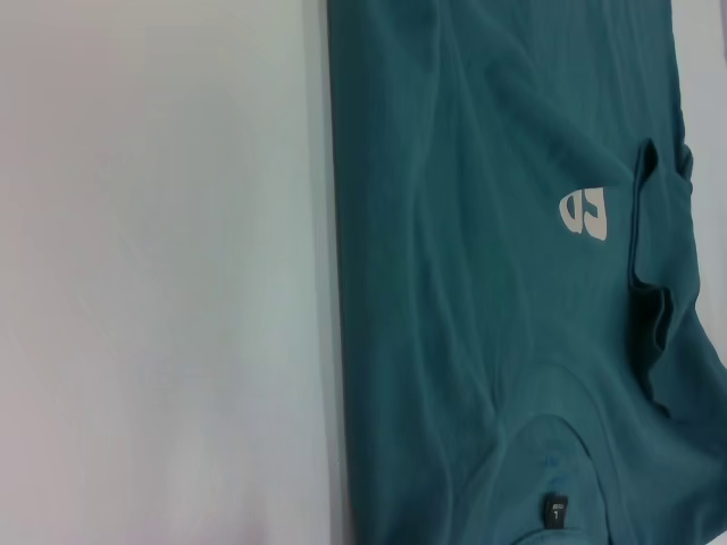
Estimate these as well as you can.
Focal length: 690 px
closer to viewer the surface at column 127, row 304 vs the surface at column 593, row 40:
the surface at column 127, row 304
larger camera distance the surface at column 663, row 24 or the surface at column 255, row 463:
the surface at column 663, row 24
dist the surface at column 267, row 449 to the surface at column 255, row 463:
6 millimeters
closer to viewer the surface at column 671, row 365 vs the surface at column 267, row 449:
the surface at column 267, row 449
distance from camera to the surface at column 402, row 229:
238 millimeters
